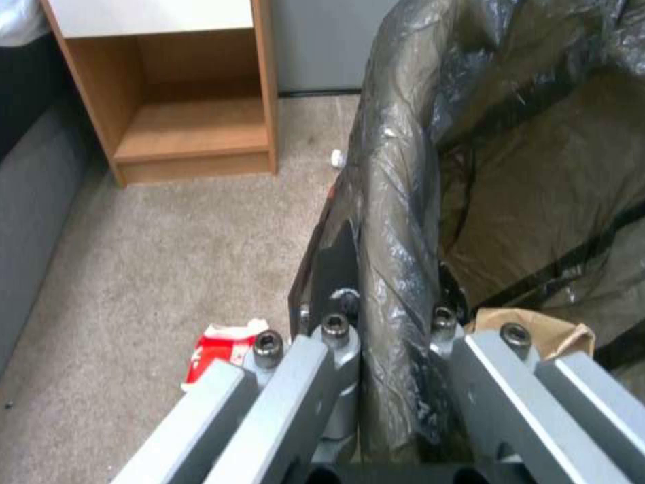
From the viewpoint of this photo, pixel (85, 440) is 47 cm away.
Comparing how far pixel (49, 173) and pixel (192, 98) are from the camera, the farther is pixel (192, 98).
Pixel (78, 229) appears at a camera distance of 72 cm.
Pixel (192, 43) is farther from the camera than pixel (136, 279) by 29 cm.
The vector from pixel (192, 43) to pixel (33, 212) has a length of 51 cm.
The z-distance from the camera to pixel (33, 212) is 64 cm.
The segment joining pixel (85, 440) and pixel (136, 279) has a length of 23 cm.
